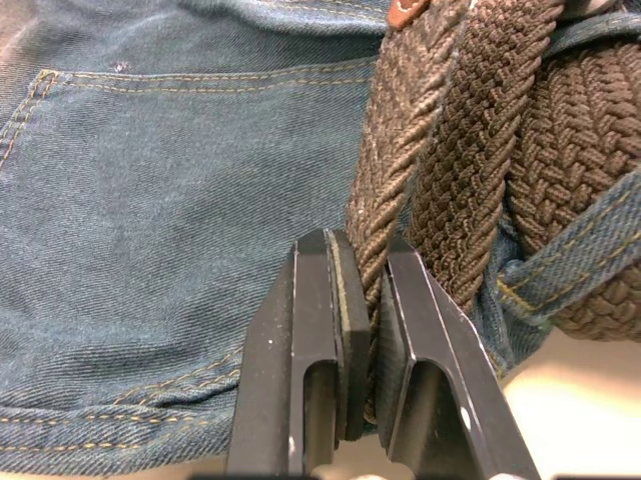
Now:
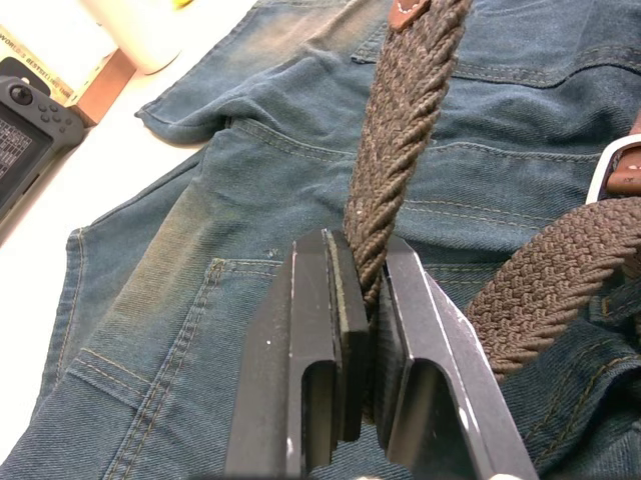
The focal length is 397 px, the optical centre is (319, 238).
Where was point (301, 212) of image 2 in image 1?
[159, 20]
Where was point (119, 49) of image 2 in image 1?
out of view
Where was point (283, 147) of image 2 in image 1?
out of view
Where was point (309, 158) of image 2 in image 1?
out of view
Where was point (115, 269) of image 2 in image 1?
out of view
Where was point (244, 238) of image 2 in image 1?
[85, 49]
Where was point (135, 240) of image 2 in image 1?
out of view
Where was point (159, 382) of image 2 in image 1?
out of view
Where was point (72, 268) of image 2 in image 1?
out of view
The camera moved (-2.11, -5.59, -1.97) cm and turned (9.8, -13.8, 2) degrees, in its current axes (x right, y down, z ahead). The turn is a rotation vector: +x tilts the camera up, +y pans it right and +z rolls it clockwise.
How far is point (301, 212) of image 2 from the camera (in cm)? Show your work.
Match in image 1: (159, 20)
Lens distortion: small
Corrected for the turn = (159, 20) rotated by (-9.8, 13.8, -2) degrees = (264, 115)
Disparity in y = 115 - 212 = -97 px
Pixels from centre = 115 - 238 = -123 px
Depth = (focal length * move down - pixels from centre * move ahead) / disparity = (397 * (-5.59) - (-123) * (-1.97)) / (-97) = (-2219.23 - 242.31) / (-97) = -2461.54 / (-97) = 25.4 cm
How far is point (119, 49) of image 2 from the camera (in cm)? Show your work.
Match in image 1: out of view, so can't triangulate
Depth ≈ 53.1 cm
